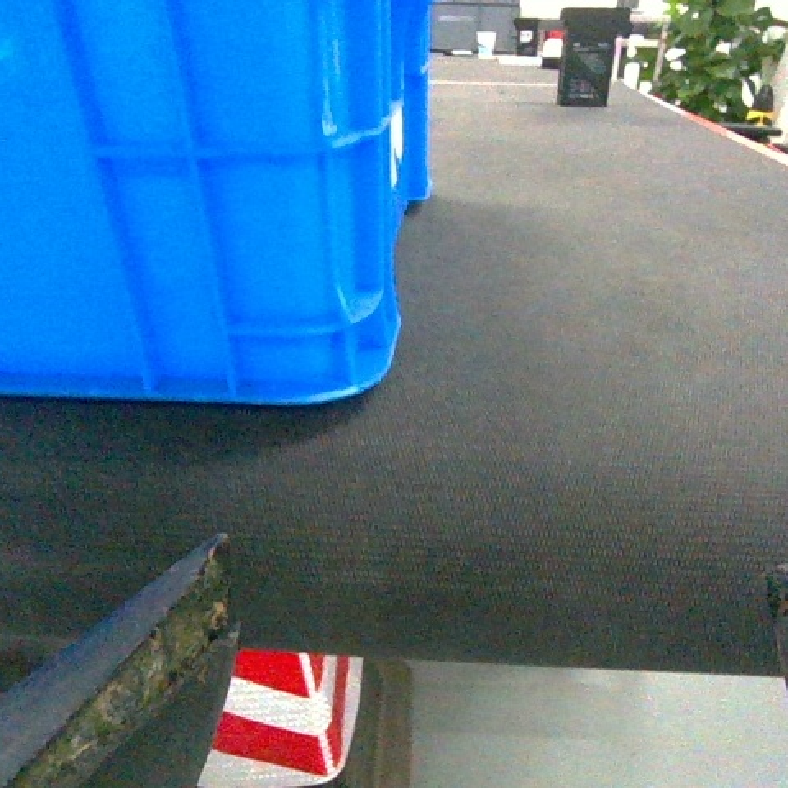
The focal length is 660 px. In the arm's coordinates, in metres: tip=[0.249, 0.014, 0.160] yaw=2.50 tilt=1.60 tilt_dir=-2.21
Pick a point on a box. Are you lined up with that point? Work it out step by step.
Box: at (150, 197)
Where the gripper would land if lowered straight down: (484, 762)
Gap right in the image ≈ -0.094 m
Gap up in the image ≈ 0.114 m
Image right, in the arm's axes = (cos(yaw), sin(yaw)) = (cos(2.50), sin(2.50)) = (-0.801, 0.598)
Image up, in the arm's axes = (-sin(yaw), cos(yaw)) = (-0.598, -0.801)
Move = gap right × image right + gap up × image up = -0.094 × (-0.801, 0.598) + 0.114 × (-0.598, -0.801) = (0.007, -0.148) m
Goal = tip + move = (0.249, 0.014) + (0.007, -0.148) = (0.256, -0.134) m
Length of the move = √(0.007² + (-0.148)²) = 0.148 m
Lined up (within 0.02 m)? 0.148 ≥ 0.02, so no
